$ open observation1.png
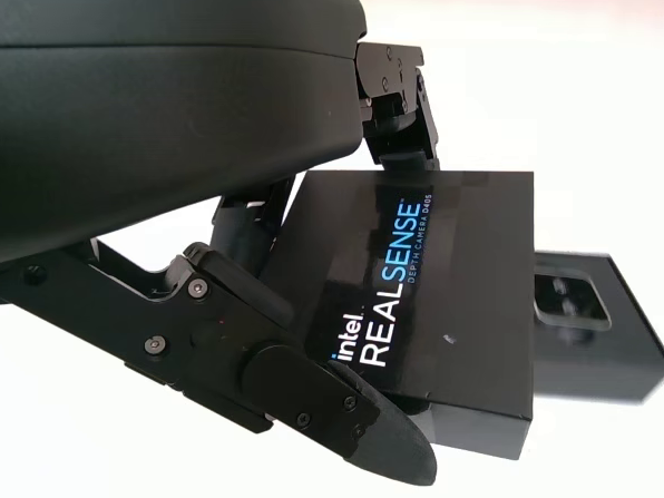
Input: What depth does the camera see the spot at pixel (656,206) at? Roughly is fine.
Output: 36 cm.
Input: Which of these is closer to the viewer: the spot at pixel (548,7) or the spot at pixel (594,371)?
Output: The spot at pixel (594,371).
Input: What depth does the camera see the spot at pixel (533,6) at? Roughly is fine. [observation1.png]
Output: 48 cm.
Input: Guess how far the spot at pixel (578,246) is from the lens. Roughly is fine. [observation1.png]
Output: 33 cm.
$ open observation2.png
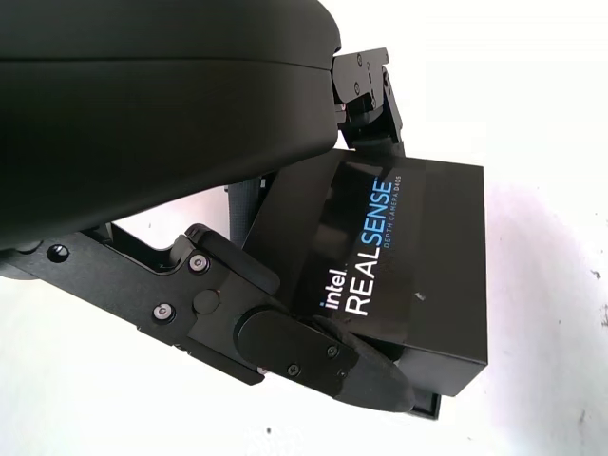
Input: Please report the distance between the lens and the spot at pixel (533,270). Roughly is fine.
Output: 22 cm.
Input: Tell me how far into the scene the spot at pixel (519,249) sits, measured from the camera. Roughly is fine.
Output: 23 cm.
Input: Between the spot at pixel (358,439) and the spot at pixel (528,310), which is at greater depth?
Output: The spot at pixel (528,310).
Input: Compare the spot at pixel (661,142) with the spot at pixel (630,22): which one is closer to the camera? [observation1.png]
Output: The spot at pixel (661,142).
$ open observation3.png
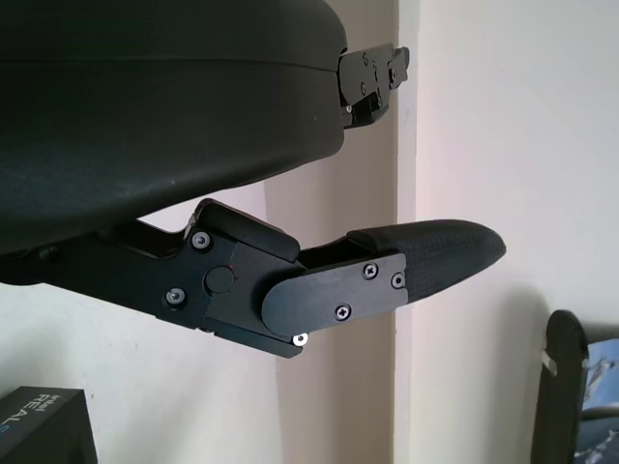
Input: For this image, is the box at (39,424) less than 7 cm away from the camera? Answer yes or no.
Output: No.
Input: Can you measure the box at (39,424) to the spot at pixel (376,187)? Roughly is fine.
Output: 37 cm.
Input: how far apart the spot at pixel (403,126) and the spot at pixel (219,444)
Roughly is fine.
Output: 40 cm.
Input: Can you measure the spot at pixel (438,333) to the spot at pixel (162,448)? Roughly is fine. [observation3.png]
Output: 35 cm.
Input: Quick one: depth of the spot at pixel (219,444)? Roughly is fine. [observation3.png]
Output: 40 cm.
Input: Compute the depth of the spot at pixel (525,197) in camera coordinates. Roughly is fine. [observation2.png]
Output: 25 cm.
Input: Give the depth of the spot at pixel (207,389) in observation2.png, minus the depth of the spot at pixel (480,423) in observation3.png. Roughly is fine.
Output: -34 cm.
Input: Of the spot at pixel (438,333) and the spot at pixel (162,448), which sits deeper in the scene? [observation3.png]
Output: The spot at pixel (438,333).
